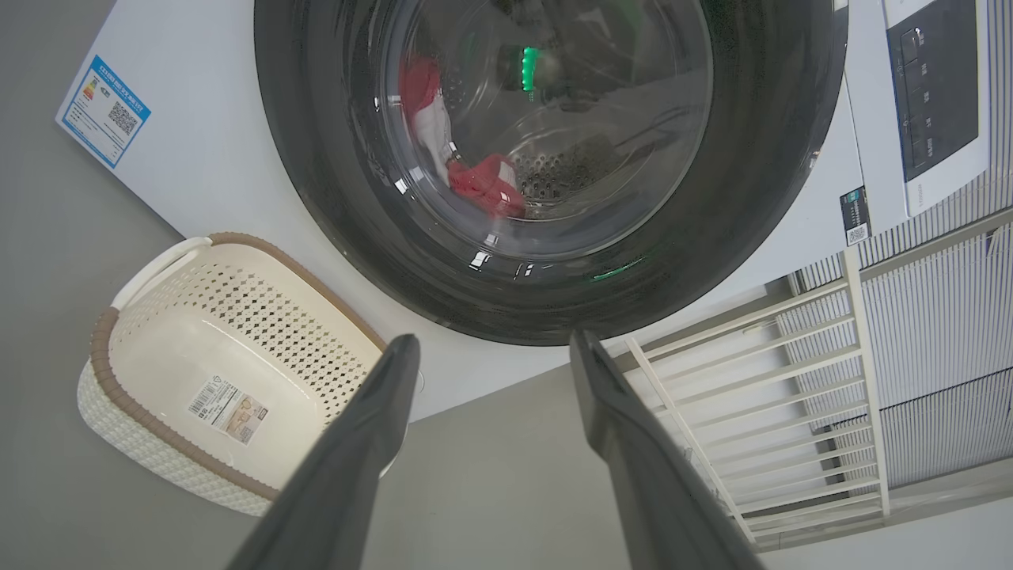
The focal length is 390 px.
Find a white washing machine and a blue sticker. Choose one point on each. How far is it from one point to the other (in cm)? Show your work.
White washing machine: at (726, 147), depth ≈ 33.5 cm
Blue sticker: at (107, 113), depth ≈ 35.8 cm
Offset across the image ≈ 59.2 cm
Depth offset = 35.8 - 33.5 = 2.3 cm
Total distance = √(offset across the image² + depth offset²) = √(59.2² + 2.3²) = 59.2 cm
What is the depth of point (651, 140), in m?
0.376
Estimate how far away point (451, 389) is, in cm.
52.9
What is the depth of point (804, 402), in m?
1.607
